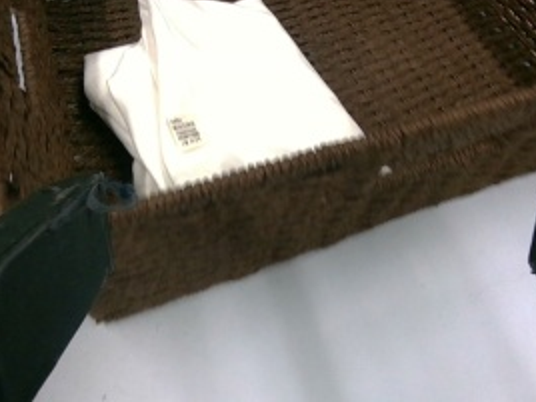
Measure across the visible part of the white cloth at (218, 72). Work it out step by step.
True size ~ 14.2 cm
Edge pixels: (92, 107), (298, 51)
Apparent size = sqrt((298 - 92)**2 + (107 - 51)**2) = 213 px
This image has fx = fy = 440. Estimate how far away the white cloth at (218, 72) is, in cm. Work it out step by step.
Depth = focal length * true size / apparent size = 440 * 14.2 / 213 = 29.3 cm
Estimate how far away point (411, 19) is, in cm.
37.4
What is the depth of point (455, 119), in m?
0.180
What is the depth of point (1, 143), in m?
0.158
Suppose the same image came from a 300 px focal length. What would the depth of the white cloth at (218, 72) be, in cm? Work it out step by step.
Depth = focal length * true size / apparent size = 300 * 14.2 / 213 = 20.0 cm
